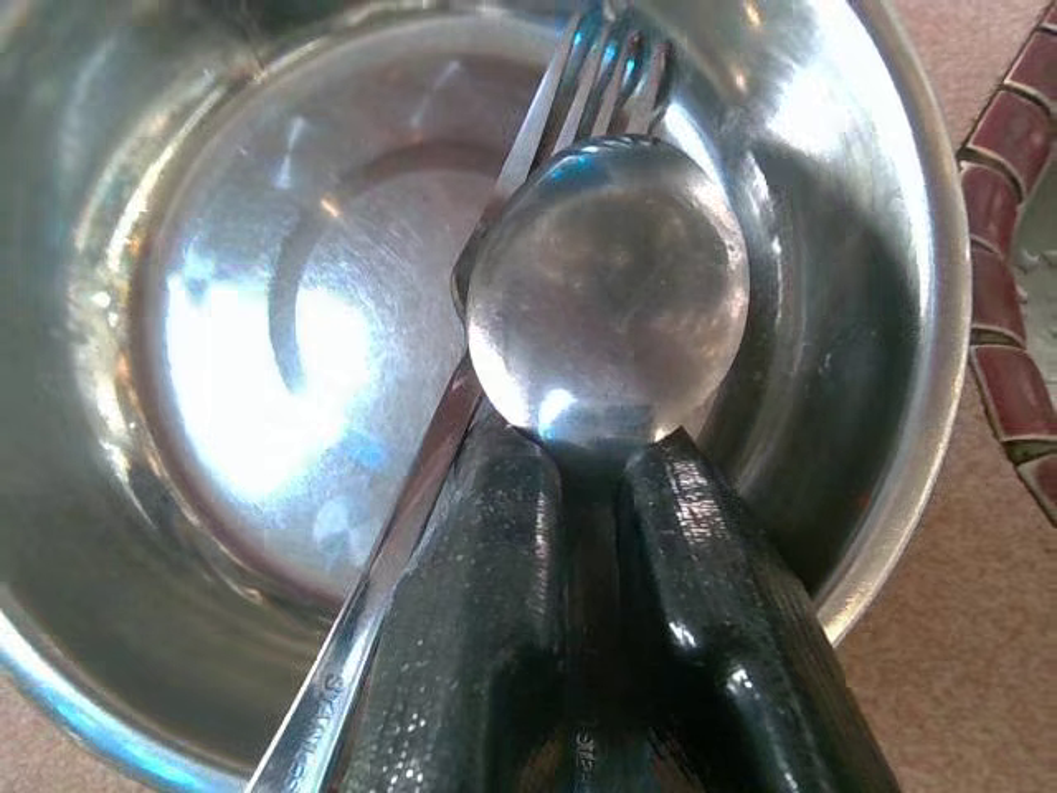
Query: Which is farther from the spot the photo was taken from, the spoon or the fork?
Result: the fork
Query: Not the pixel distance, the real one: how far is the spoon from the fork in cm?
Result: 6.4 centimetres
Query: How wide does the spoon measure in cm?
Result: 3.4 centimetres
